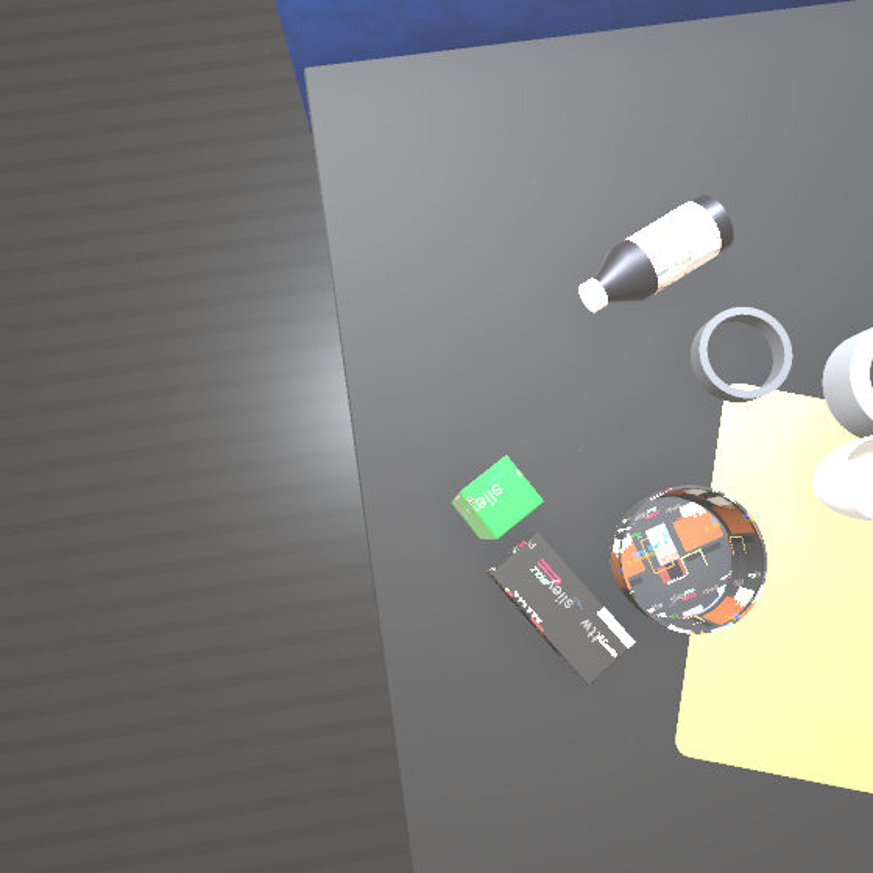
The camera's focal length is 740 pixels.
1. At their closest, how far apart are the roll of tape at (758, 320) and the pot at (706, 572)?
10 centimetres
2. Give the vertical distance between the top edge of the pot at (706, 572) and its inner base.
6 centimetres
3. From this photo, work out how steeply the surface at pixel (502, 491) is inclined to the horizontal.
0°
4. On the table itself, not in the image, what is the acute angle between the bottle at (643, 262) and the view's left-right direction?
32°
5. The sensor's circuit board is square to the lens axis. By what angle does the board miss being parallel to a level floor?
8°
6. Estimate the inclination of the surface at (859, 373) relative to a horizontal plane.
0°
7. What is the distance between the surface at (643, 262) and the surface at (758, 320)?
14 centimetres
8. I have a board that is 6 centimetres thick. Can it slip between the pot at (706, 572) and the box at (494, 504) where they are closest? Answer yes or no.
yes
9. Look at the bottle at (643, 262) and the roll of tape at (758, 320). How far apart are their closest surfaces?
5 centimetres
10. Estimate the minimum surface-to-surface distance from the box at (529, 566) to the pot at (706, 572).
2 centimetres
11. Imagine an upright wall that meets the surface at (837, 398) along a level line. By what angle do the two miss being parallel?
0°
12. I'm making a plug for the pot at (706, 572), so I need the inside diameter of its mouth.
13 centimetres
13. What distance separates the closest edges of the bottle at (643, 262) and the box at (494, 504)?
19 centimetres
